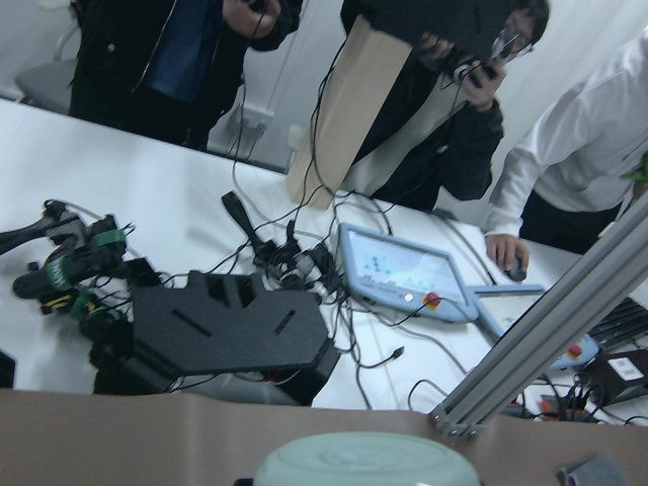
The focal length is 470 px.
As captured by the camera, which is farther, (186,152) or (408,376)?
(186,152)

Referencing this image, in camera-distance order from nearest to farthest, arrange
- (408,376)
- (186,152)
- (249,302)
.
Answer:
1. (249,302)
2. (408,376)
3. (186,152)

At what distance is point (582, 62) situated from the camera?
2228 millimetres

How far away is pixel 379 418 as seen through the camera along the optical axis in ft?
1.88

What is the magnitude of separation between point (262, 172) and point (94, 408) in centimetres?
75.5

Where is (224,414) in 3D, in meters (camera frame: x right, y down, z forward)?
(-0.105, 0.177, 0.493)

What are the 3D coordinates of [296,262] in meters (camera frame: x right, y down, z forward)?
(-0.051, 0.030, 0.844)

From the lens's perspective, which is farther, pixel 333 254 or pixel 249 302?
pixel 333 254

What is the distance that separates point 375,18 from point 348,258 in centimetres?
45.3

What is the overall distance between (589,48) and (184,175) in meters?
2.11

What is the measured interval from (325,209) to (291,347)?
57.8cm

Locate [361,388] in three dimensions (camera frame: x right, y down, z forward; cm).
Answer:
(5.9, 22.6, 74.7)

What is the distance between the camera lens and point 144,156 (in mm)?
960

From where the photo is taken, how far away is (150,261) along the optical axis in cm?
76.2

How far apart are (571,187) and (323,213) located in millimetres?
930

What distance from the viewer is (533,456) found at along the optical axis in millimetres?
630

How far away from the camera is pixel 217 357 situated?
521 millimetres

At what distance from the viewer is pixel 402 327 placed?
35.29 inches

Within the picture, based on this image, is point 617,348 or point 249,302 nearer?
point 249,302

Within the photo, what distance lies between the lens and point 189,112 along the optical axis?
4.160 ft

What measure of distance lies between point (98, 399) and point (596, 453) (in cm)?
67.7

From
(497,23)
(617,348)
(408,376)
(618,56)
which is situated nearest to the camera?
(408,376)

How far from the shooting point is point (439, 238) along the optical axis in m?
1.25
